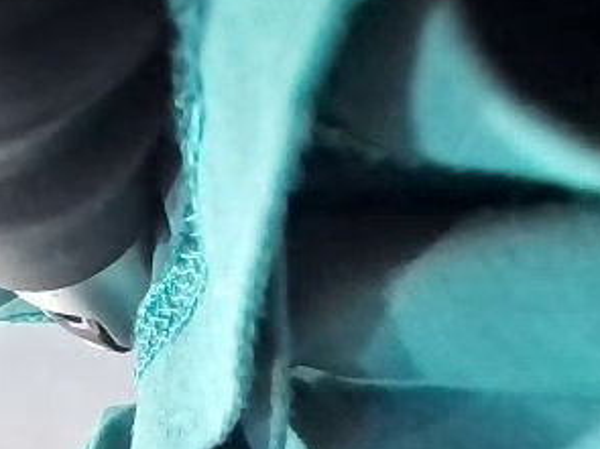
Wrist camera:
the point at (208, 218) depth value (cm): 6
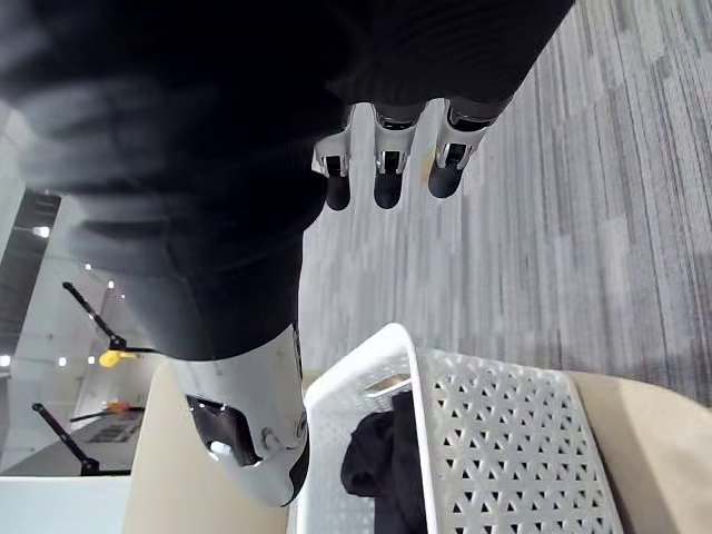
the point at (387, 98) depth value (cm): 7
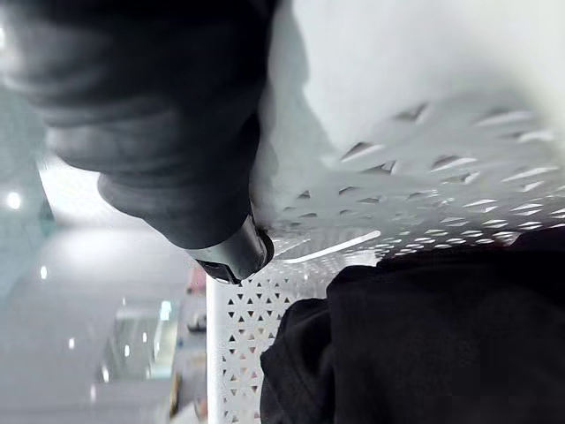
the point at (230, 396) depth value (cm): 22
